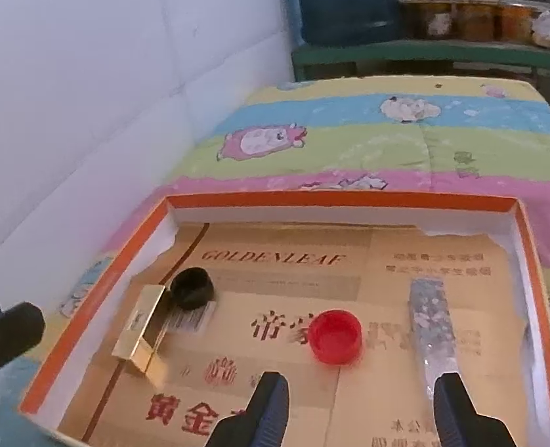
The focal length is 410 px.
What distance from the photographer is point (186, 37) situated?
1.759 feet

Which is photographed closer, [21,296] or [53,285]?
[21,296]

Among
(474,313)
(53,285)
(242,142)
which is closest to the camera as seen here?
(474,313)

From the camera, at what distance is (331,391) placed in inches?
7.87

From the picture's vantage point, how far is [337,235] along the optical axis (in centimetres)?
30.9

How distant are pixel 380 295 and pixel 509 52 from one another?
0.824 metres

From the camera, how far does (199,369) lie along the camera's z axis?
0.232 m

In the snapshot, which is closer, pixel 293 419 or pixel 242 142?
pixel 293 419

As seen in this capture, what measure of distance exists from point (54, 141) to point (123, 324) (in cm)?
19.2

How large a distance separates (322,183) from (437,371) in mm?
240

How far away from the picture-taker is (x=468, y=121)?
1.500 ft

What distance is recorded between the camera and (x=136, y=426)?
0.209 meters

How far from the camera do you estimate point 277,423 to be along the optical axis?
10.3 centimetres

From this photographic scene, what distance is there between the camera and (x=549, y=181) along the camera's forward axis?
0.322 metres

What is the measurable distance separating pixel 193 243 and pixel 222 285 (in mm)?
72

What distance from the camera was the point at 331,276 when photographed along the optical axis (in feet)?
0.892

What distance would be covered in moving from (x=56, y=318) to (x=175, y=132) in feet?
0.976

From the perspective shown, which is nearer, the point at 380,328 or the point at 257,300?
the point at 380,328

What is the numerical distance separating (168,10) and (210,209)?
0.320 meters

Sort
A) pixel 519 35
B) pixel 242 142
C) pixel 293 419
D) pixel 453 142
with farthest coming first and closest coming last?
1. pixel 519 35
2. pixel 242 142
3. pixel 453 142
4. pixel 293 419

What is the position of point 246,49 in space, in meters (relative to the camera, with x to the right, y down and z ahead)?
(-0.066, -0.327, 0.716)

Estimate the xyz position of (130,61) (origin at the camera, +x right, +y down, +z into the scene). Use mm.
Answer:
(-177, -192, 433)

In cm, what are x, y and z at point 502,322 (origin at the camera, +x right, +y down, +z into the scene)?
(13.2, 5.7, 20.5)
